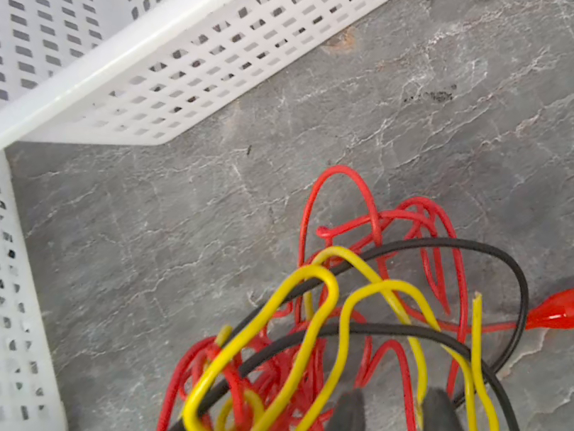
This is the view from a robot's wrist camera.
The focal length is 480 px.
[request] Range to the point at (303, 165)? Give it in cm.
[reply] 25.5 cm
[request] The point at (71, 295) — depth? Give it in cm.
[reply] 30.7 cm
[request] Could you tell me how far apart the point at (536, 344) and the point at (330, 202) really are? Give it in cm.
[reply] 11.2 cm
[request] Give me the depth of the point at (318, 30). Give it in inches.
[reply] 9.2 in
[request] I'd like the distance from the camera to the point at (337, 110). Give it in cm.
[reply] 25.1 cm
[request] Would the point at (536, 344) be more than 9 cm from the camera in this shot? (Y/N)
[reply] Y
